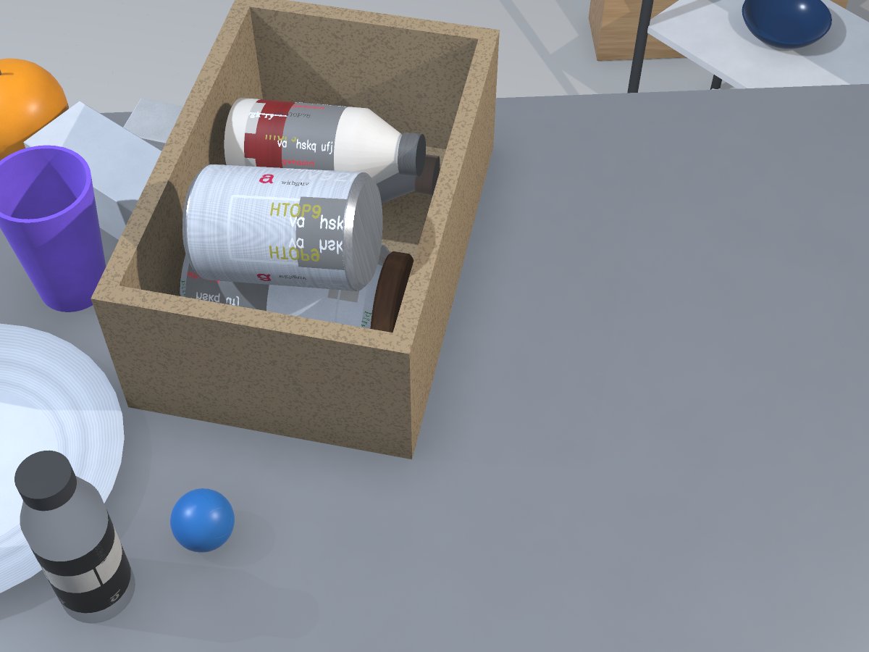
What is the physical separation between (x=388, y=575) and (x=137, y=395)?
213 millimetres

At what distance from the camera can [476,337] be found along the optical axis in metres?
0.905

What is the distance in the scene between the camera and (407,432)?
81.8 centimetres

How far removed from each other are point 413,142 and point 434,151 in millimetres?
133

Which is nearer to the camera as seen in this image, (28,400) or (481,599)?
(481,599)

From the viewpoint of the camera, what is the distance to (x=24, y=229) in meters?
0.832

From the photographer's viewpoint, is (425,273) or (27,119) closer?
(425,273)

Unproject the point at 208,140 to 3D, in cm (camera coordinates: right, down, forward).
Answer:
(-16.1, -13.2, 90.0)

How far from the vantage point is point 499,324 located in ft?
2.993

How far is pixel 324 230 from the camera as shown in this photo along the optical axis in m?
0.756

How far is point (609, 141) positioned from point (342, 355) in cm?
36.8

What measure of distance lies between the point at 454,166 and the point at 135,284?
22.2cm

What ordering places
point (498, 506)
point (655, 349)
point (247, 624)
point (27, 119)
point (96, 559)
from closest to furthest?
point (96, 559) → point (247, 624) → point (498, 506) → point (655, 349) → point (27, 119)

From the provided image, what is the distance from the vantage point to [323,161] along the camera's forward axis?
882 millimetres

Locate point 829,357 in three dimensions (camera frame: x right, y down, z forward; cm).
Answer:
(28.0, 2.2, 89.5)

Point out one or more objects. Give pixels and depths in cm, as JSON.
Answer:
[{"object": "cup", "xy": [59, 237], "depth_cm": 84.6}, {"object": "can", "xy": [283, 227], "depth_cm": 76.2}]

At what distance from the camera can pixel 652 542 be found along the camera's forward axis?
0.806m

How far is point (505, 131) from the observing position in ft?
3.386
